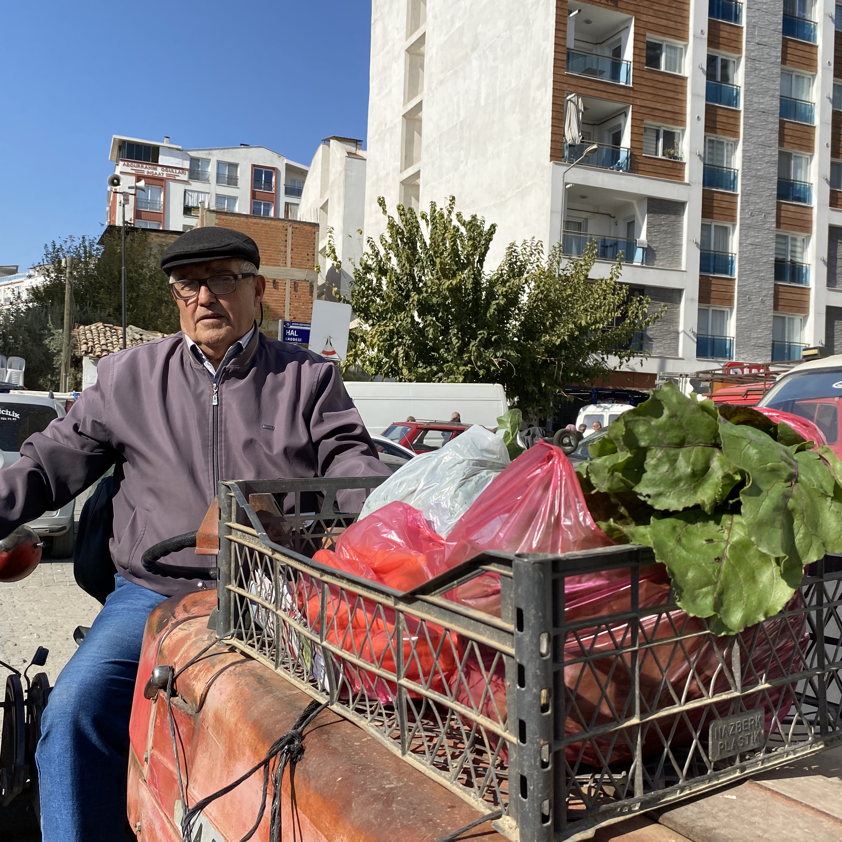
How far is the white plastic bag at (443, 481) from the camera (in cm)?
186.8
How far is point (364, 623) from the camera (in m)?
1.482
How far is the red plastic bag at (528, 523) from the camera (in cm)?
135.2
